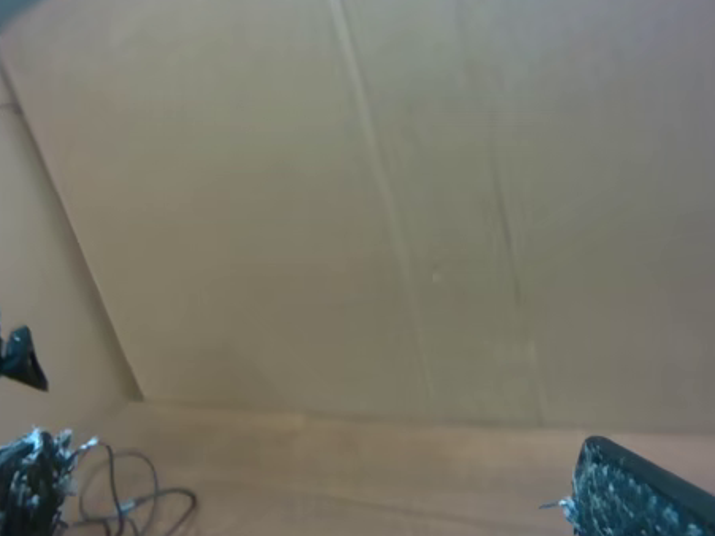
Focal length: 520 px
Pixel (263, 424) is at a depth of 34.3 in.
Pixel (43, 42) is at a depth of 32.4 in.
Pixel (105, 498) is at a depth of 30.9 in.
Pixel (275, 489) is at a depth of 27.6 in.
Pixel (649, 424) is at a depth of 24.4 in.
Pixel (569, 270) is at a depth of 23.4 in.
